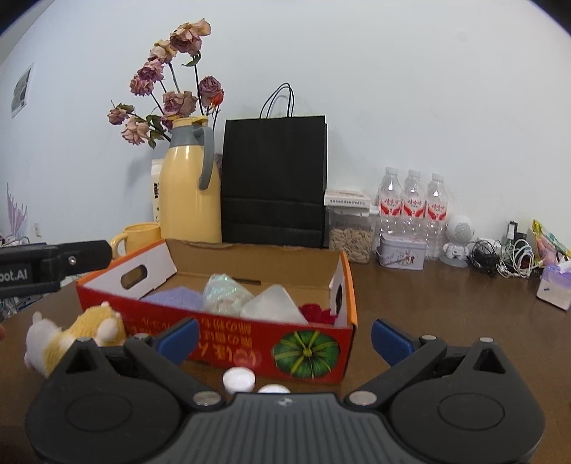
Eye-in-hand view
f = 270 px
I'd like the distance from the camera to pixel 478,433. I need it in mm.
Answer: The distance between the lens and pixel 478,433 is 36mm.
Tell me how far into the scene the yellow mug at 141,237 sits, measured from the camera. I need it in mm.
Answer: Seen from the camera, the yellow mug at 141,237 lies at a depth of 517mm.
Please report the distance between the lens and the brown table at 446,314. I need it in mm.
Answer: The picture puts the brown table at 446,314 at a depth of 360mm.
